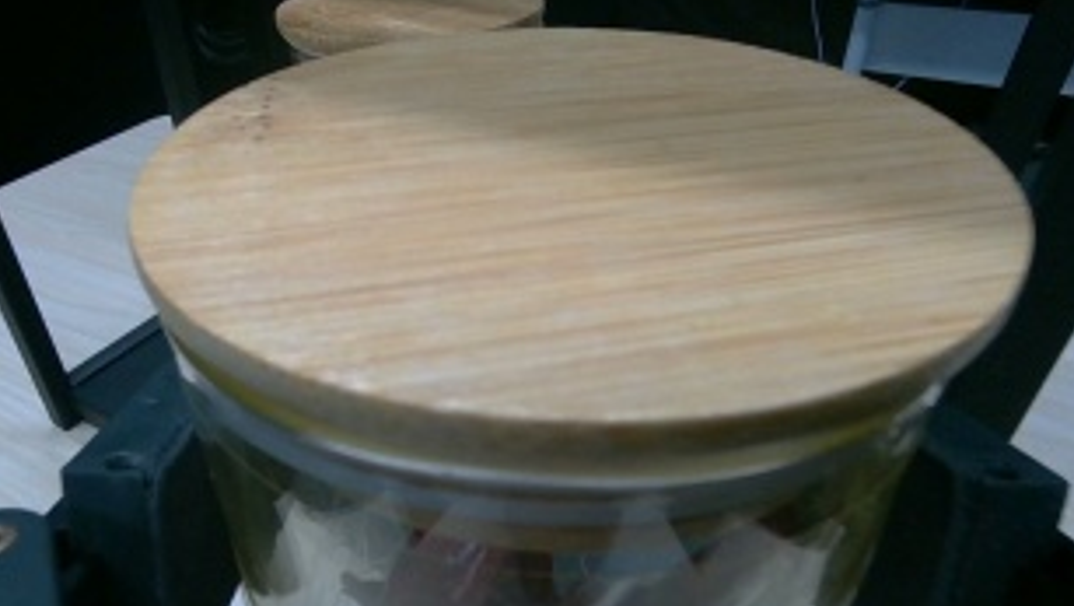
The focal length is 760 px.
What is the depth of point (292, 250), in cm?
5.5
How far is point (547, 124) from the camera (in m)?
0.070
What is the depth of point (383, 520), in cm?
4.9
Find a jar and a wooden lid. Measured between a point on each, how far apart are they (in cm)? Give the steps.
Jar: at (582, 278), depth ≈ 5.2 cm
Wooden lid: at (530, 250), depth ≈ 5.4 cm
Offset across the image ≈ 0.4 cm
Depth offset = 5.4 - 5.2 = 0.2 cm
Straight-line distance = √(offset across the image² + depth offset²) = √(0.4² + 0.2²) = 0.4 cm
